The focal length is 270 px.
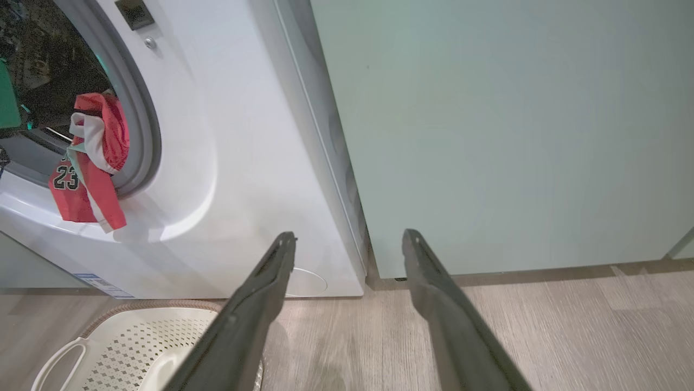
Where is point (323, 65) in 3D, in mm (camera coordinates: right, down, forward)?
(-18, -102, 205)

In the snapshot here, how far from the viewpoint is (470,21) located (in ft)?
0.569

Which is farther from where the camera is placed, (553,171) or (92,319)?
(92,319)

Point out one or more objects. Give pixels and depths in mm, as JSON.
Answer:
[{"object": "clothes", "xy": [89, 163], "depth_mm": 299}, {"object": "pale green cabinet", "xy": [488, 136], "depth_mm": 234}, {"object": "washing machine", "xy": [227, 136], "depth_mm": 247}]

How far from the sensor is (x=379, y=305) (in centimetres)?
48.2

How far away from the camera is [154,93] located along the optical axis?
9.46 inches

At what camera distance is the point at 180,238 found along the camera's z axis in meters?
0.381

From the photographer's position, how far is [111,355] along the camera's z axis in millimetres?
434

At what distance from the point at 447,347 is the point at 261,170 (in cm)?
24.7

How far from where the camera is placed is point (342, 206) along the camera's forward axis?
0.327 metres

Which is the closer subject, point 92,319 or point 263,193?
point 263,193

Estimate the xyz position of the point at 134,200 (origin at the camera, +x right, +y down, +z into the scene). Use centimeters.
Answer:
(-29.8, 0.5, 36.3)

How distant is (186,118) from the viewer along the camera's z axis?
25.6cm

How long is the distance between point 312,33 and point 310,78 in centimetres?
3.7

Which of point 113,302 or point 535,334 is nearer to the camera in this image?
point 535,334

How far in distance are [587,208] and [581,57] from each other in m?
0.185

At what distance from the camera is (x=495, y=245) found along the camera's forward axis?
347 millimetres

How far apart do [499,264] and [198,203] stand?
16.81 inches
